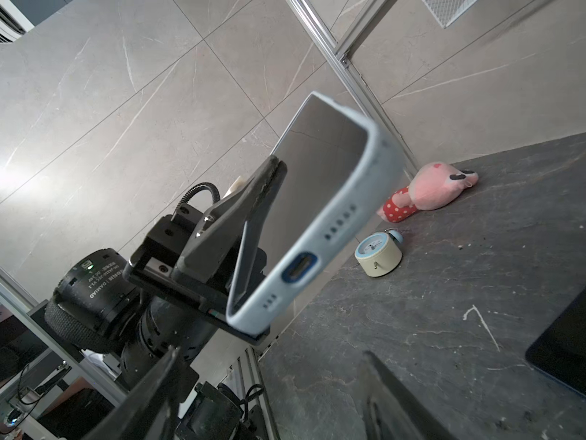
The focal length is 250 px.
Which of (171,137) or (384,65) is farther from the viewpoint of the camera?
(384,65)

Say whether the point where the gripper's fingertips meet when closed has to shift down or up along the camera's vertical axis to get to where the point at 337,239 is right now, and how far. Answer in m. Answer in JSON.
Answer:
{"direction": "up", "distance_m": 0.046}

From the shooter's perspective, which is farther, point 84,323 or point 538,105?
point 538,105

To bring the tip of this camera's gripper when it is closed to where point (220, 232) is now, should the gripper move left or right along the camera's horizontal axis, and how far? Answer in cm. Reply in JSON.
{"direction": "left", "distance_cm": 3.2}

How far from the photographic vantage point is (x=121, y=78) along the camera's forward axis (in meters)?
0.592

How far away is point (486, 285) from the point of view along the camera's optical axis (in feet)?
1.222

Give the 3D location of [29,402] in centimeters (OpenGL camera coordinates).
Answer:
(-69.0, -44.7, -57.7)

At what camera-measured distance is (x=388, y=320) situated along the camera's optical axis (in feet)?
1.434

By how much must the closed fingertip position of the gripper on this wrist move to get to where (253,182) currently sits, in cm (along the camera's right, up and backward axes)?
(-1.4, 7.1, -4.9)

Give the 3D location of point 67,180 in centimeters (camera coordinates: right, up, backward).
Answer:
(-55.4, 9.0, -55.4)

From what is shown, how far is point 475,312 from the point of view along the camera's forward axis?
0.353 m

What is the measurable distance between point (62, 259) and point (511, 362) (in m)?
0.842

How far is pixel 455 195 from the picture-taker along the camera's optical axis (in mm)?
547

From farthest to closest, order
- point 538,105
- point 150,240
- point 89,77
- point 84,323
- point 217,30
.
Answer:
point 217,30 > point 89,77 > point 538,105 > point 84,323 > point 150,240

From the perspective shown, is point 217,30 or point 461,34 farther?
point 217,30

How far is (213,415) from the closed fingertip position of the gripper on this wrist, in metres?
0.339

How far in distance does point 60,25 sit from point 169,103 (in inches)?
11.60

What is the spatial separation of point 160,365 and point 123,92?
2.416 feet

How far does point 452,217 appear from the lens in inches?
20.89

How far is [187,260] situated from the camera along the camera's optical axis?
134mm

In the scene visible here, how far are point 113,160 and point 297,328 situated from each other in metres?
0.607

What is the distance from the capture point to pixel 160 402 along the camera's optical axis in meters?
0.069

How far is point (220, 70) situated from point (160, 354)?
0.698 m

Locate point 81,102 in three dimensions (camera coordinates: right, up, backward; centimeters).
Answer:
(-52.6, 27.5, -56.4)

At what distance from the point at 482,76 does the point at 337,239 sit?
67.8cm

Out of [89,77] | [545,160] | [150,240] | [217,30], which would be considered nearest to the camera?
[150,240]

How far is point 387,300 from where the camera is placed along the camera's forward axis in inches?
18.67
